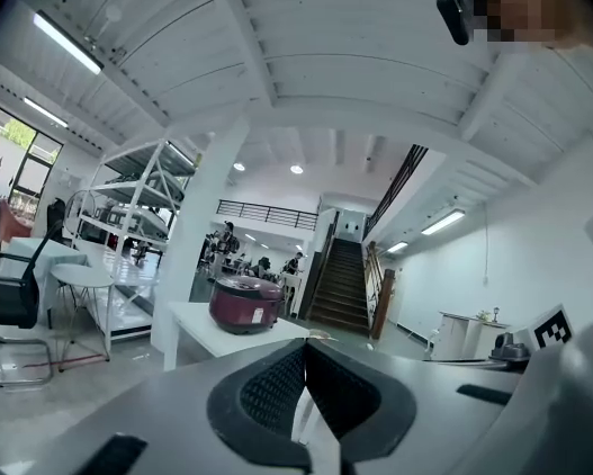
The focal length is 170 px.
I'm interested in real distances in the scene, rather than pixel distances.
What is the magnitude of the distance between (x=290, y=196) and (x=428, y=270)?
638.9cm

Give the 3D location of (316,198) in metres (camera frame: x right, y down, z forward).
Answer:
(0.938, -1.829, 7.884)

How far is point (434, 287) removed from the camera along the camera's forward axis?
2888 millimetres

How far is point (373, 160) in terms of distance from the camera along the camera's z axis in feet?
22.177

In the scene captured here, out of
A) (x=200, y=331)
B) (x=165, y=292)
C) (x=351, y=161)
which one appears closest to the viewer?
(x=200, y=331)

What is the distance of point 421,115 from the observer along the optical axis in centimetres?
130.3

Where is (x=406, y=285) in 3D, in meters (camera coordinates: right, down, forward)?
(3.168, 1.324, 4.212)

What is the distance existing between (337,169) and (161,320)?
8.436 meters

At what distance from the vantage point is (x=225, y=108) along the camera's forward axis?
1.854 meters

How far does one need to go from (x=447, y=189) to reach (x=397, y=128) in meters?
1.551

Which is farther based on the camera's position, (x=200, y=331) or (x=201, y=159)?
(x=201, y=159)

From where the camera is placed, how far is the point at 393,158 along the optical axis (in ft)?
20.284

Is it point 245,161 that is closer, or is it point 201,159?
point 201,159

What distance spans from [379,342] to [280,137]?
24.922 feet

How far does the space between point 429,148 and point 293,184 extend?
7.111 m

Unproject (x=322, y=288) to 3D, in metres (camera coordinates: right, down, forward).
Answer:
(0.614, 1.215, 3.873)

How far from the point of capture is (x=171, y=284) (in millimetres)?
1350

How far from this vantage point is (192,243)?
152.8 centimetres

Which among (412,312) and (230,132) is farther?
(412,312)

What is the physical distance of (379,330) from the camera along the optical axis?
8.366 ft

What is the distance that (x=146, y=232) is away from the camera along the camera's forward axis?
1305mm

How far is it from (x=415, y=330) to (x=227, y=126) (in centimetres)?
504.7

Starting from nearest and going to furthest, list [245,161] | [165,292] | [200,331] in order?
[200,331]
[165,292]
[245,161]
